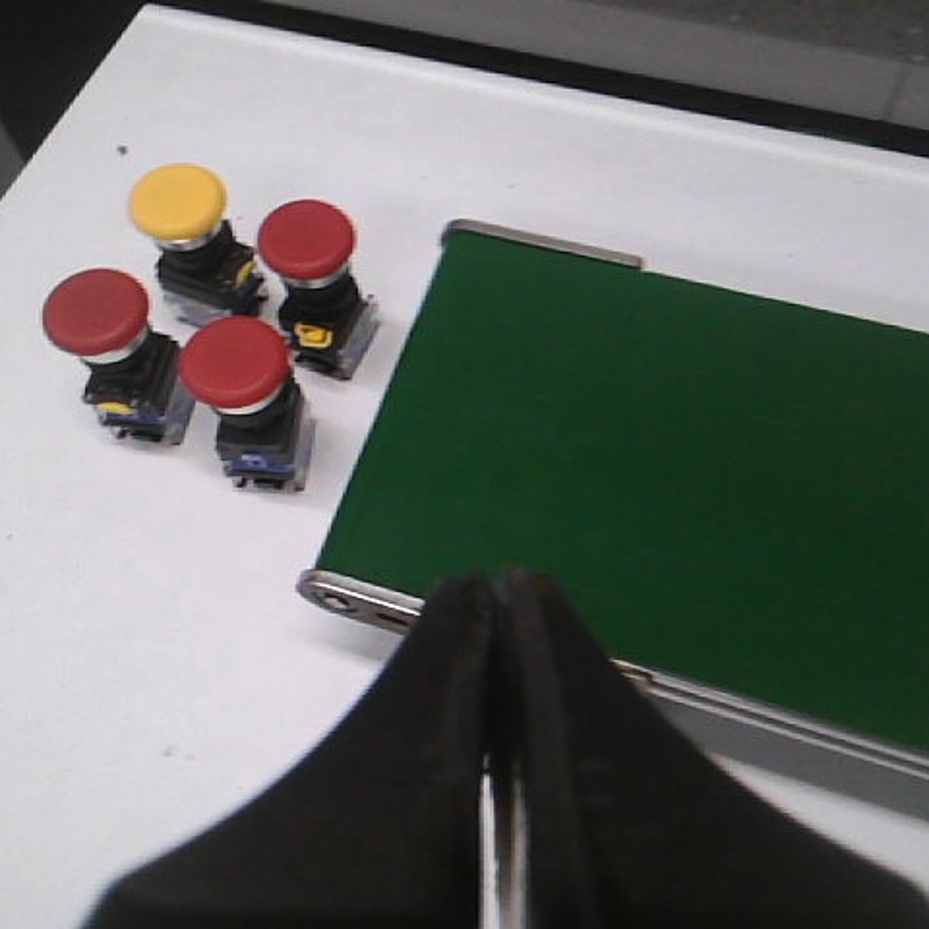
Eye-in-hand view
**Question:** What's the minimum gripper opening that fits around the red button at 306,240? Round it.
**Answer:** 4 centimeters.

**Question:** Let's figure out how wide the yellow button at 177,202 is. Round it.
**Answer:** 4 centimeters.

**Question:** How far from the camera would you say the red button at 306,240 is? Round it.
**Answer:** 36 centimeters.

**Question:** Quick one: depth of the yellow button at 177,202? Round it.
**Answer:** 37 centimeters.

